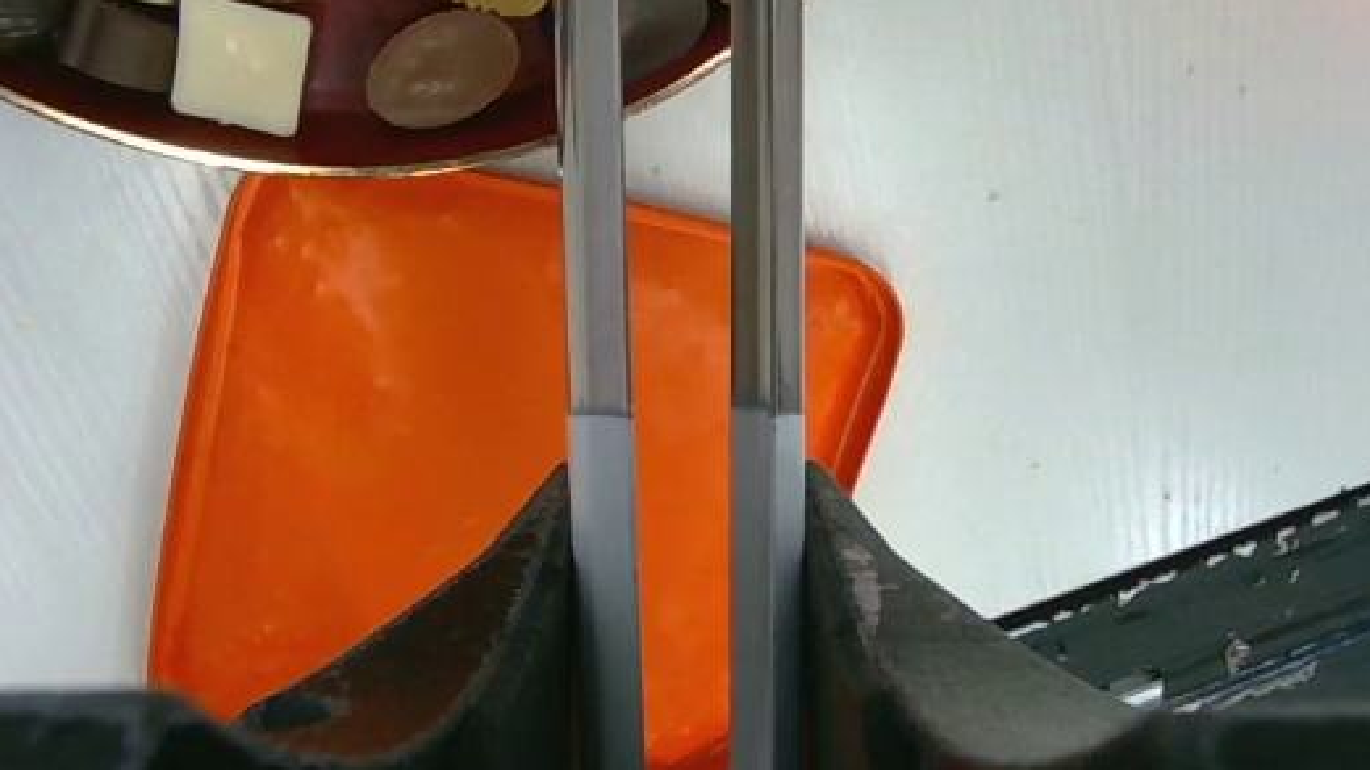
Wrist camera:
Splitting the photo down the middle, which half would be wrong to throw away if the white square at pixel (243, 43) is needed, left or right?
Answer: left
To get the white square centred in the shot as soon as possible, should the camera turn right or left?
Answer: left
